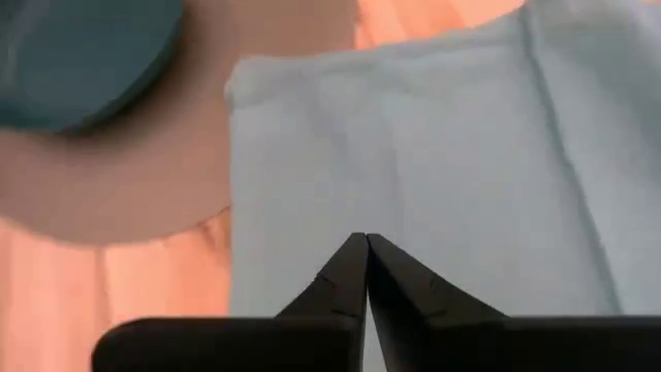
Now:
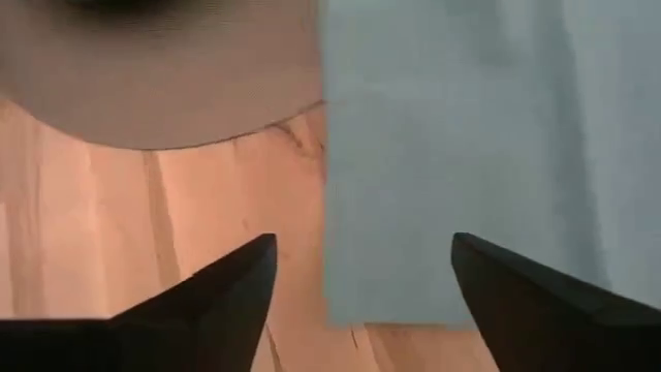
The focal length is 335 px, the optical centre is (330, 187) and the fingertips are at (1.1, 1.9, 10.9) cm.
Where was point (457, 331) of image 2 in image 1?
out of view
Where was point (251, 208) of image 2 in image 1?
[174, 290]
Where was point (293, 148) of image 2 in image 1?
[208, 245]
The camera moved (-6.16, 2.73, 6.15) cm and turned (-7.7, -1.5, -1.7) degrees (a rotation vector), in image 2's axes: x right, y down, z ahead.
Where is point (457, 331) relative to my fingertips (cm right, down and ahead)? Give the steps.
In image 1: out of view, so can't triangulate
Depth by eye ≈ 15.1 cm
Right of the camera = (x - centre x) * depth / focal length = (457 - 330) * 15.1 / 335 = 5.7 cm
Down from the camera = (y - centre y) * depth / focal length = (331 - 187) * 15.1 / 335 = 6.5 cm
Offset = (right, down, depth) - fingertips = (5.7, 6.5, 15.1) - (1.1, 1.9, 10.9) = (4.6, 4.6, 4.2) cm
Between the fingers? no
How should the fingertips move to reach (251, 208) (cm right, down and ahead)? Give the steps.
In image 1: (174, 290)
Lens distortion: small
With the camera's turn undone = (174, 290) rotated by (7.7, 1.5, 1.7) degrees = (187, 237)
Disparity in x = 187 - 251 = -64 px
Pixels from centre = 187 - 330 = -143 px
Depth = (focal length * move right - pixels from centre * move ahead) / disparity = (335 * (-6.16) - (-143) * 6.15) / (-64) = (-2063.6 - (-879.45)) / (-64) = -1184.15 / (-64) = 18.5 cm
Right of the camera = (x - centre x) * depth / focal length = (251 - 330) * 18.5 / 335 = -4.4 cm
Down from the camera = (y - centre y) * depth / focal length = (208 - 187) * 18.5 / 335 = 1.2 cm
Offset = (right, down, depth) - fingertips = (-4.4, 1.2, 18.5) - (1.1, 1.9, 10.9) = (-5.5, -0.7, 7.6) cm
Between the fingers? no
